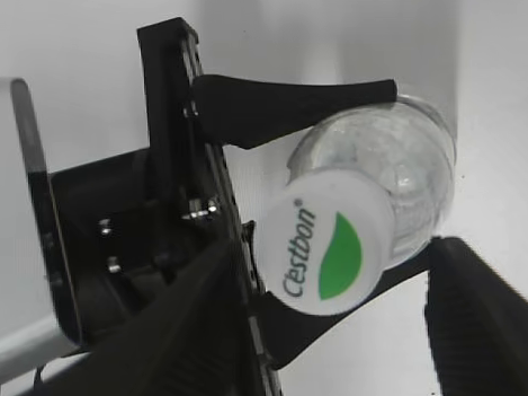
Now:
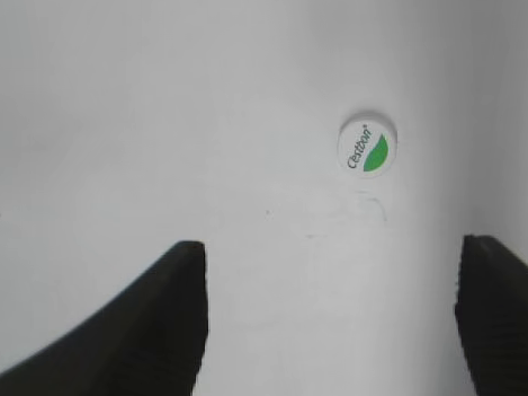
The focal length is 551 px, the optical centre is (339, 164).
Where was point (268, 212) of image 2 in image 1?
out of view
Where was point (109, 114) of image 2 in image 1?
out of view
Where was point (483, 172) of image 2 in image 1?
out of view
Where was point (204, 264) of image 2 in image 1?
on the gripper
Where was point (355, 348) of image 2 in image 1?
out of view
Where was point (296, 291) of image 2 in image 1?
out of view
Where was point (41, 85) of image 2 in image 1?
out of view
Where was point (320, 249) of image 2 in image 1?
out of view
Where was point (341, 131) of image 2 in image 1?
out of view
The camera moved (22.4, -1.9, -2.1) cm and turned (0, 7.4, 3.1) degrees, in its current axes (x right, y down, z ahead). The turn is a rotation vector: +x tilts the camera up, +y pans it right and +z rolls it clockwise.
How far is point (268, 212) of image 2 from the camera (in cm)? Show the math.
Same point in image 1: out of view, so can't triangulate
Depth by eye: about 30.0 cm
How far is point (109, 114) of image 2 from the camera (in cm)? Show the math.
Same point in image 1: out of view, so can't triangulate
Depth by eye: about 29.9 cm
